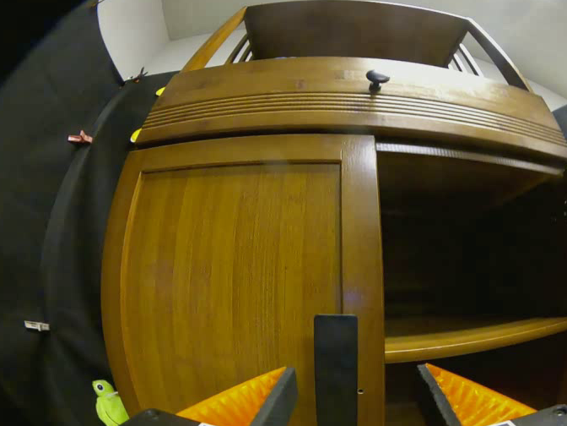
Check whether point [302, 295] lies at a greater depth than point [320, 85]. Answer yes or no. no
Find the distance between point [269, 406] and the camera. Report lengths in millimetres. 97 mm
Camera-to-point [377, 333] range, in millimetres? 178 mm
how far is it point [377, 333] to point [376, 215]
Report lengths in millimetres. 107 mm
